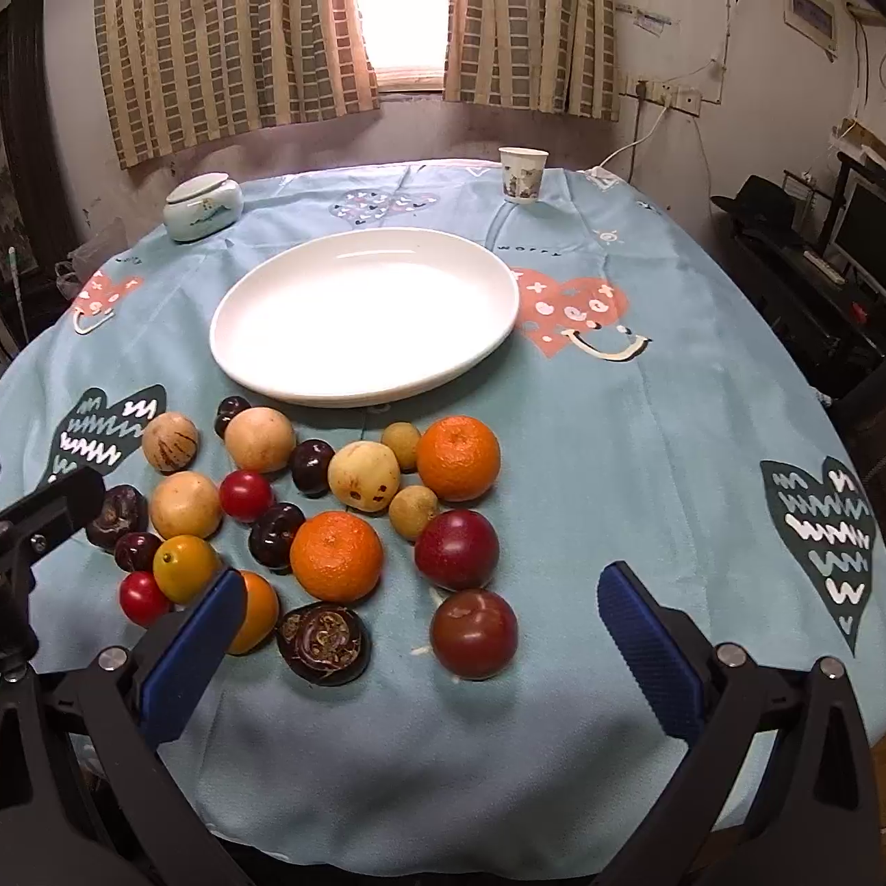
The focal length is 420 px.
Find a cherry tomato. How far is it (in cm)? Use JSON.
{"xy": [473, 628], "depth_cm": 16.2}
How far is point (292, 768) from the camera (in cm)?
14.3
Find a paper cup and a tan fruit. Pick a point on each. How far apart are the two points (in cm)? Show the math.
Paper cup: at (523, 165), depth ≈ 49.2 cm
Tan fruit: at (363, 474), depth ≈ 21.7 cm
Difference in the image plane ≈ 45.2 cm
Depth difference = 49.2 − 21.7 = 27.5 cm
Total distance = √(difference in the image plane² + depth difference²) = √(45.2² + 27.5²) = 52.9 cm
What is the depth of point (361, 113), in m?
0.93
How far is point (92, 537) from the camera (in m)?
0.21
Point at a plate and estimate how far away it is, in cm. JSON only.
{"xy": [352, 320], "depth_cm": 34.7}
